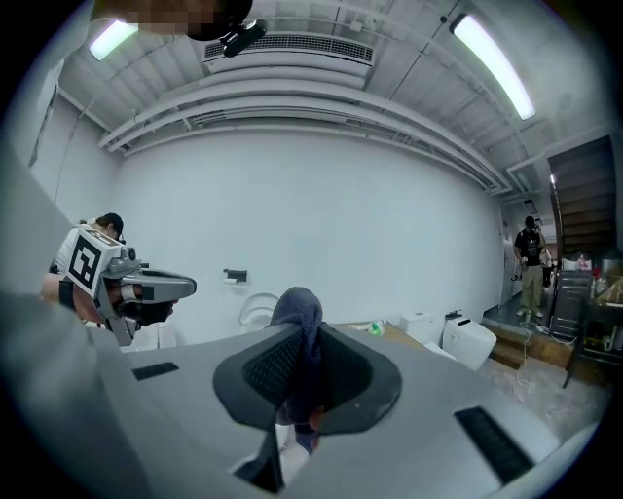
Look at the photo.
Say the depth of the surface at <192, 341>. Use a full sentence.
From the viewpoint of this photo, the surface at <192, 341> is 1043 millimeters away.

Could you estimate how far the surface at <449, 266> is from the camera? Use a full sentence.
The surface at <449, 266> is at a depth of 1416 millimeters.

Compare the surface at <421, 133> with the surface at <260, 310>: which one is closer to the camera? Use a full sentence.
Comparing how far the surface at <421, 133> and the surface at <260, 310> are from the camera, the nearer is the surface at <260, 310>.

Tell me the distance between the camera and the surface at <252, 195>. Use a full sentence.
The surface at <252, 195> lies at roughly 1178 millimeters from the camera.

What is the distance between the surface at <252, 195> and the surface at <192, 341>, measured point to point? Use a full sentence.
The straight-line distance between the surface at <252, 195> and the surface at <192, 341> is 1499 millimeters.

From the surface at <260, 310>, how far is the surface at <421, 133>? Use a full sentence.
The surface at <260, 310> and the surface at <421, 133> sit about 2173 millimeters from each other.

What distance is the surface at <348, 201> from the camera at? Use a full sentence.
Measured from the camera, the surface at <348, 201> is 1282 millimeters away.

